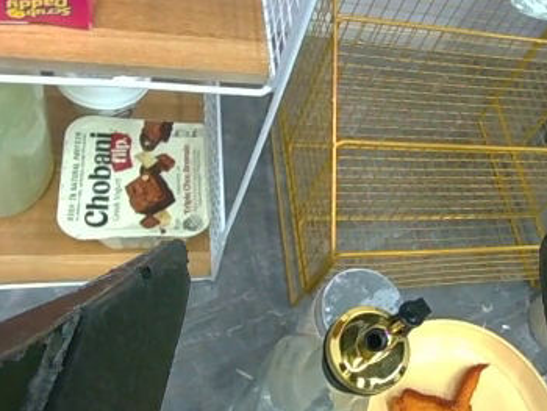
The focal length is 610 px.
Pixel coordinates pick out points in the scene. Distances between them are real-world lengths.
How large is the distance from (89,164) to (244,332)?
0.587 feet

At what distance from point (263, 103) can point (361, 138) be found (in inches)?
4.24

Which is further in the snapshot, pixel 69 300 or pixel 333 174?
pixel 333 174

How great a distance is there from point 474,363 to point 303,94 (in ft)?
1.029

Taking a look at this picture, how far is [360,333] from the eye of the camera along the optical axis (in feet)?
0.793

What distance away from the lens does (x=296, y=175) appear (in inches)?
23.45

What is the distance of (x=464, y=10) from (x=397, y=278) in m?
0.374

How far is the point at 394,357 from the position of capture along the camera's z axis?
0.244 metres

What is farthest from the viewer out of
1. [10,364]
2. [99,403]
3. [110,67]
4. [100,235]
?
[100,235]

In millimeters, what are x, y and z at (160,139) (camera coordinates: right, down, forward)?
(-90, -54, 518)

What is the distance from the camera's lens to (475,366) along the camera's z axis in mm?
527

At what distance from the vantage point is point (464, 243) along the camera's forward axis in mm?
601

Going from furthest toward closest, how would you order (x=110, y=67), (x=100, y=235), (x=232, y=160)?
(x=232, y=160), (x=100, y=235), (x=110, y=67)

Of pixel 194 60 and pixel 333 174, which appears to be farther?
pixel 333 174

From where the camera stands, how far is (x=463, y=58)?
733 millimetres

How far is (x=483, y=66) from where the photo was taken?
696 millimetres

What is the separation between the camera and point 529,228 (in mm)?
626

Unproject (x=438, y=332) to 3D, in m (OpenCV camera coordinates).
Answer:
(0.144, 0.111, 0.525)

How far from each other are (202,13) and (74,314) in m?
0.254

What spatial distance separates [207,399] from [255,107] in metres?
0.286

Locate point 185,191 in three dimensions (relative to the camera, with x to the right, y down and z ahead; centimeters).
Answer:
(-6.8, -1.2, 50.0)

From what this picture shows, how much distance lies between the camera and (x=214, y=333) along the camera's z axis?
509 millimetres

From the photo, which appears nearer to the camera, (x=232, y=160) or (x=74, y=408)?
(x=74, y=408)
